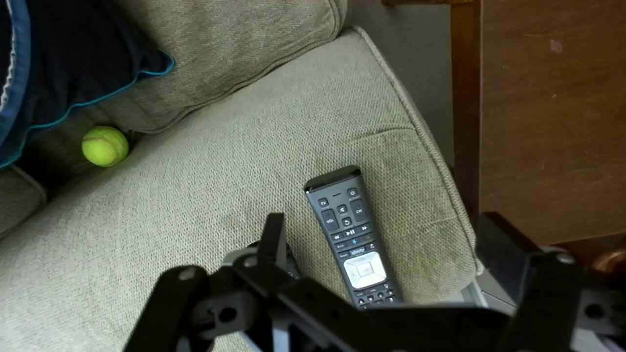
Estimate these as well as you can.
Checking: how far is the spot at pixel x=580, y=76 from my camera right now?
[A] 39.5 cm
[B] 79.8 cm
A
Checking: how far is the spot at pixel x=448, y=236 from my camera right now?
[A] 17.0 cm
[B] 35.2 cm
B
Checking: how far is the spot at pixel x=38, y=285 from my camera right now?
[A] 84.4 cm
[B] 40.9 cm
B
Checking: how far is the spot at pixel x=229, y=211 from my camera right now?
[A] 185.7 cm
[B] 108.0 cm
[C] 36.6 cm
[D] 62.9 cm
C
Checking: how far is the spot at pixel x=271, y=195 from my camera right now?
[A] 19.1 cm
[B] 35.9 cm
B
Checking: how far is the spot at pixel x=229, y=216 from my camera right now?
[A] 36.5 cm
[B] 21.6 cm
A
